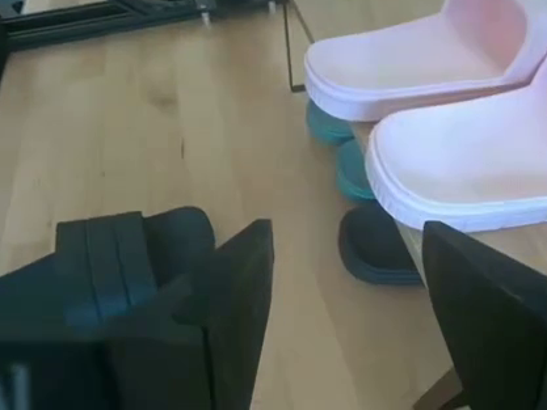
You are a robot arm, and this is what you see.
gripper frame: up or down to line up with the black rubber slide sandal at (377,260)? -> Down.
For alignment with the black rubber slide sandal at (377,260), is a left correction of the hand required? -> No.
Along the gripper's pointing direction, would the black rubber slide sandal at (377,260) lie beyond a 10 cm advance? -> Yes.
